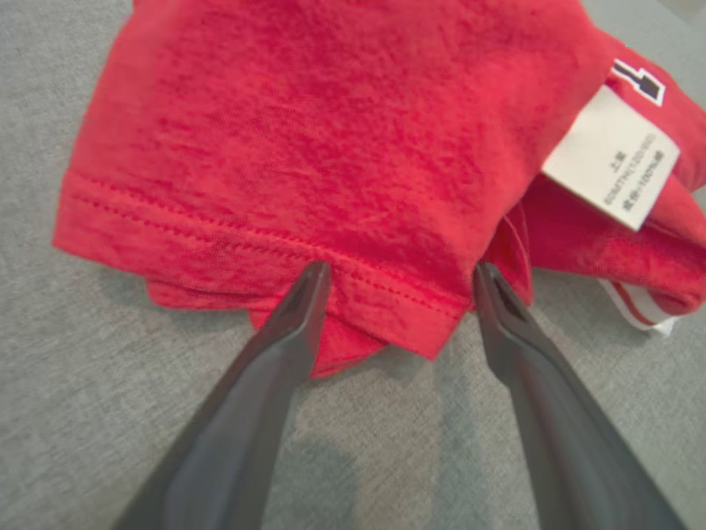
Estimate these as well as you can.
The distance separating the garment @ (330, 133) and pixel (347, 267) is roughly 3.5 centimeters.
The distance of pixel (635, 408) from pixel (614, 163) is about 10.2 centimeters.
Pixel (48, 82) is farther from the camera than the garment @ (330, 133) by 5.1 centimeters.
The camera depth at pixel (271, 386) is 7.2 centimeters.
The estimated depth of pixel (539, 80) from the camera is 8.3 centimeters.
